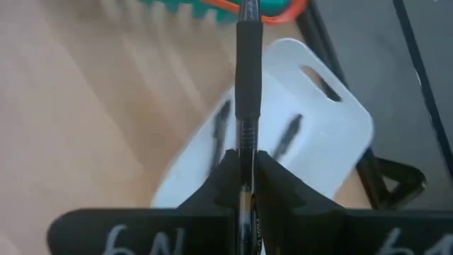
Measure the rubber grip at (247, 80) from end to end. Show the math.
Actual size ≈ 3.7 cm
Edges: (247, 118), (249, 21)
Size in pixels = √((249 - 247)² + (118 - 21)²) = 97 px
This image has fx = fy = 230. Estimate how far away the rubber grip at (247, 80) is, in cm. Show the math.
Depth = focal length × actual size / size in pixels = 230 × 3.7 / 97 = 8.8 cm
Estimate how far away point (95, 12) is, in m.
0.225
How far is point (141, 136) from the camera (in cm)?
24.6
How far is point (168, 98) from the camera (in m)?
0.249
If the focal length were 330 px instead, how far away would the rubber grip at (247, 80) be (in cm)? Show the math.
Depth = focal length × actual size / size in pixels = 330 × 3.7 / 97 = 12.6 cm
